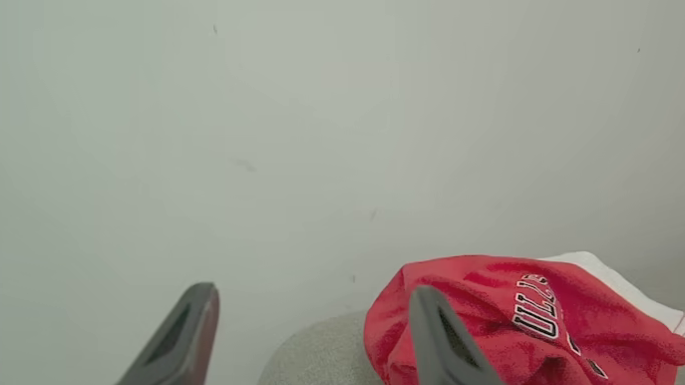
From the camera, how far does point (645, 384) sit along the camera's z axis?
253mm

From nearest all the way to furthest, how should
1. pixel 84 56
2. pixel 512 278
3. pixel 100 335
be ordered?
pixel 512 278
pixel 84 56
pixel 100 335

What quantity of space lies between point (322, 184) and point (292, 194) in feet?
0.137

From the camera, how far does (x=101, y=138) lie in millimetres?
570

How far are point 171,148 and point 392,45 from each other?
293mm

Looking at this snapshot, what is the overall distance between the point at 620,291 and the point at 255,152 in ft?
1.457

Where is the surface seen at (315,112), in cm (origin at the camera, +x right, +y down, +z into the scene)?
(-3.5, -9.8, 62.0)

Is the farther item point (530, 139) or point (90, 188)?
point (530, 139)

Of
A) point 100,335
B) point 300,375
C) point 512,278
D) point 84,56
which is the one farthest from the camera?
point 100,335

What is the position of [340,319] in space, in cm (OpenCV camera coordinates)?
(-0.3, 12.0, 45.0)

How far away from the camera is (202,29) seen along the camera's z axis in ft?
1.859

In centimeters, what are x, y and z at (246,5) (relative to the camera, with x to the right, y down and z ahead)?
(-10.8, -20.6, 57.0)

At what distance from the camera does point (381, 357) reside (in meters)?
0.296

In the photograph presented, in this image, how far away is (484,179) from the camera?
27.39 inches

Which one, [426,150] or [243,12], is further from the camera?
[426,150]

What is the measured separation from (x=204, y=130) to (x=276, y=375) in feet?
1.055

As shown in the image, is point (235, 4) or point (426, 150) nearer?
point (235, 4)

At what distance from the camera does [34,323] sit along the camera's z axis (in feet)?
1.989

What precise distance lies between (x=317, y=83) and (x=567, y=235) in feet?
1.466

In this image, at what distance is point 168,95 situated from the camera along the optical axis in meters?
0.575

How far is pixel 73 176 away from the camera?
573mm

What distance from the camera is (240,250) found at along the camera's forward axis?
0.646 m

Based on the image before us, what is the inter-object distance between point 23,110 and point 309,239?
37.0 cm
